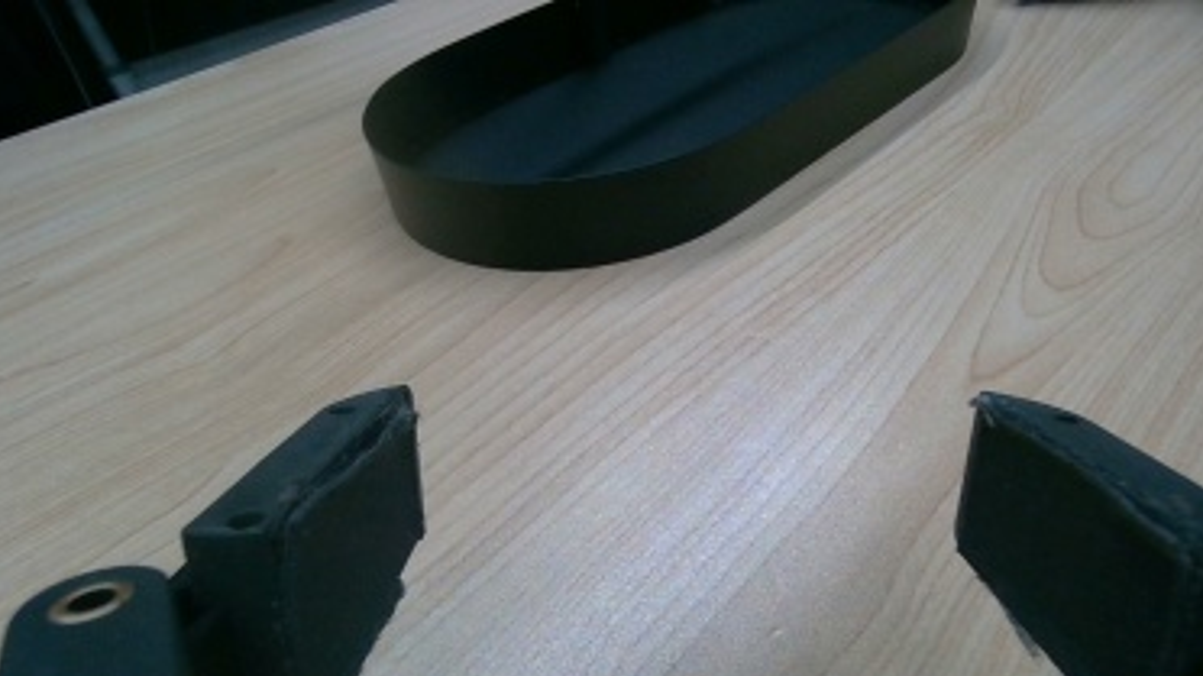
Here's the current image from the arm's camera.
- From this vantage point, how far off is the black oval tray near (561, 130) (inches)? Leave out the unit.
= 11.6
